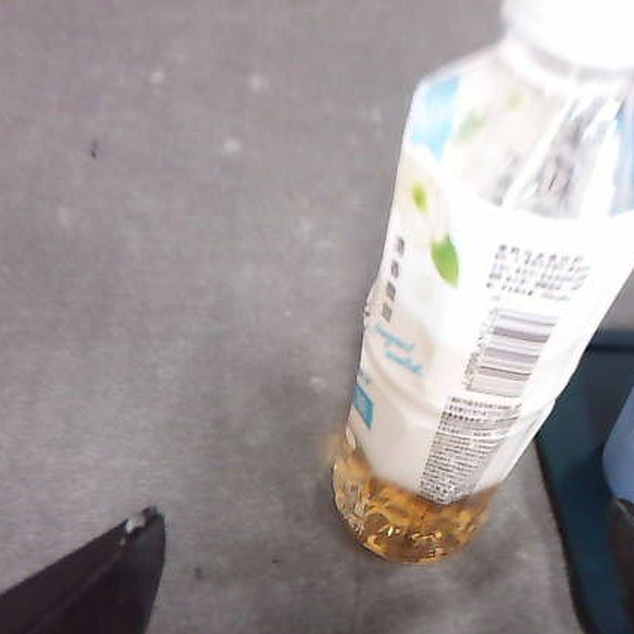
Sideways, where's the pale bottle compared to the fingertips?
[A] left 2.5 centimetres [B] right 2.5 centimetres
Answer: B
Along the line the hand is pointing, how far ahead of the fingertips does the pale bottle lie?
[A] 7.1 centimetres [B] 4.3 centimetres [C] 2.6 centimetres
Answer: B
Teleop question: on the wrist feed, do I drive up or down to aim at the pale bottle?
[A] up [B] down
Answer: A
